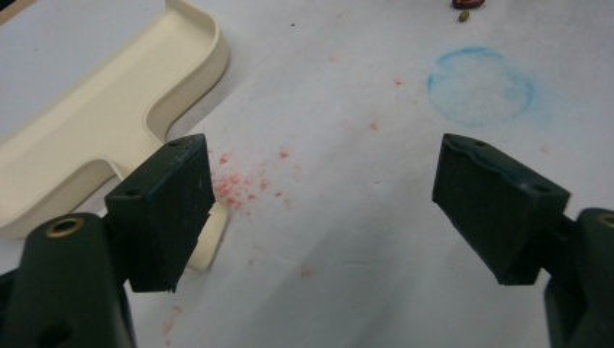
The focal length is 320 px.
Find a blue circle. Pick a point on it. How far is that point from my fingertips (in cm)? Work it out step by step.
Where the fingertips would meet: pixel (321, 160), depth ≈ 10.8 cm
Blue circle: pixel (478, 87), depth ≈ 14.9 cm
Ahead = object depth - fingertip depth = 14.9 - 10.8 = 4.1 cm
Right of the fingertips ≈ 7.7 cm
Down from the fingertips ≈ -3.7 cm
Straight-line distance = √(ahead² + right² + down²) = √(4.1² + 7.7² + (-3.7)²) = 9.5 cm
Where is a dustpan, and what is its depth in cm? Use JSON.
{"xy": [86, 131], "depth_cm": 19.8}
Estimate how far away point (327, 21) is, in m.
0.195
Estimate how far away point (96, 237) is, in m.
0.066
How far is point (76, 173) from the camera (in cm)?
15.6
